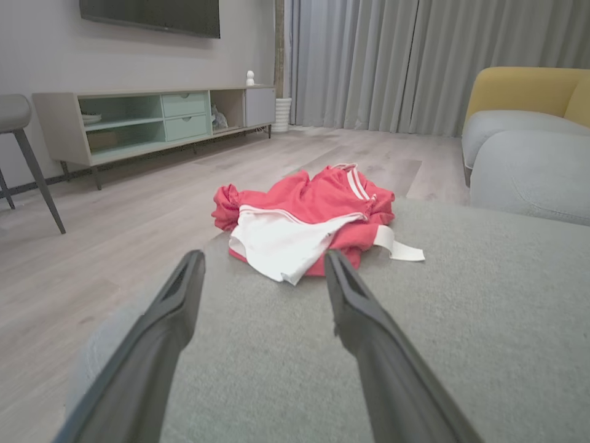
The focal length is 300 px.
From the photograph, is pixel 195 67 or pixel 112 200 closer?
pixel 112 200

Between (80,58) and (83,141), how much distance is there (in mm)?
628

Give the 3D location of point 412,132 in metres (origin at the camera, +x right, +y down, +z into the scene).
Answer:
(1.322, -1.007, 3.597)

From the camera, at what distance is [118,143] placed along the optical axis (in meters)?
1.869

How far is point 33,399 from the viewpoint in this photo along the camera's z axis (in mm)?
507

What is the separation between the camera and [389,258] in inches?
12.51

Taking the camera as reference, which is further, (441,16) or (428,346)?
(441,16)

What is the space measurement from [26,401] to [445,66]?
395.9 centimetres

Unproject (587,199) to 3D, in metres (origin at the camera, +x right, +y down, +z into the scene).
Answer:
(0.550, -0.041, 0.600)

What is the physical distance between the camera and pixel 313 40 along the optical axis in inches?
144.84

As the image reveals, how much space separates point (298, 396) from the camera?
0.188 metres

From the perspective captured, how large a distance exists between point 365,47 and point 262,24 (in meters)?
1.181

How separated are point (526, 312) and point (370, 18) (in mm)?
3916

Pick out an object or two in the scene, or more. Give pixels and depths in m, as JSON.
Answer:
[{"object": "garment", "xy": [308, 211], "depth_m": 0.382}, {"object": "low TV cabinet", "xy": [152, 120], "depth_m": 1.838}]

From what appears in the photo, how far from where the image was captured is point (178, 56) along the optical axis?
2.283 m

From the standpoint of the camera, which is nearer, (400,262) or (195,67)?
(400,262)

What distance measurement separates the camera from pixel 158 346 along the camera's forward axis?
0.065 meters

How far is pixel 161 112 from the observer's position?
185.2 cm
